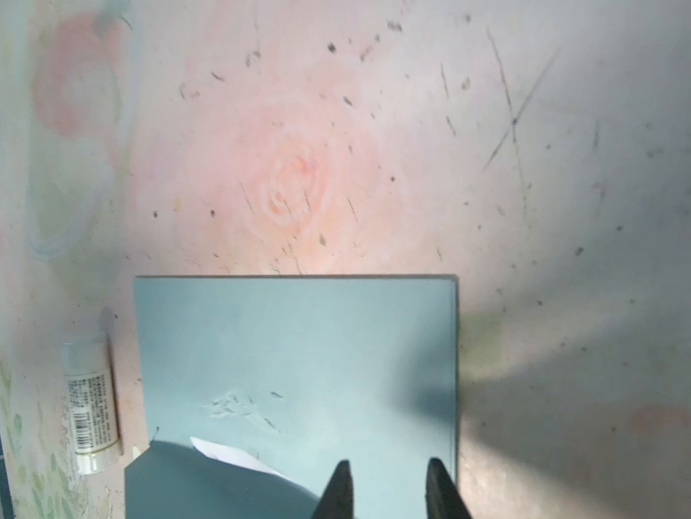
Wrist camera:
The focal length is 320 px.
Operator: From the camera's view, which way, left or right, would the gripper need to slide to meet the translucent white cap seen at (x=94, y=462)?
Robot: left
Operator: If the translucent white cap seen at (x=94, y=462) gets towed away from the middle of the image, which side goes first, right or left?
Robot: left
